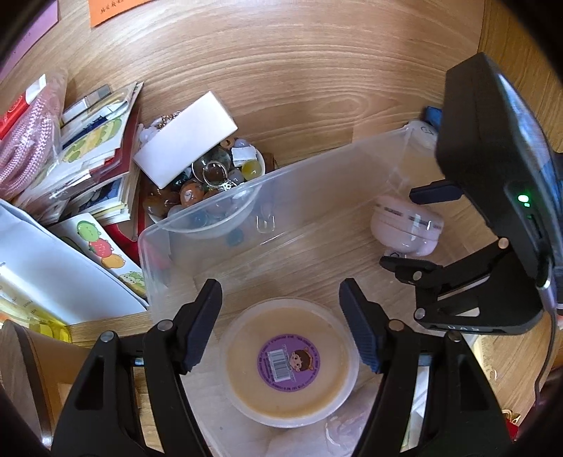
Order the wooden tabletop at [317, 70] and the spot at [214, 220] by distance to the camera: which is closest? spot at [214, 220]
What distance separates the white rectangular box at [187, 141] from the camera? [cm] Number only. 12.4
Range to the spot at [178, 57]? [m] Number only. 0.123
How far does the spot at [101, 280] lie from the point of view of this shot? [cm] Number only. 11.3
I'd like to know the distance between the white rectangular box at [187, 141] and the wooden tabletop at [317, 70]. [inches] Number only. 6.0
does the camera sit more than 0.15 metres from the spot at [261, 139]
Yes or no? yes
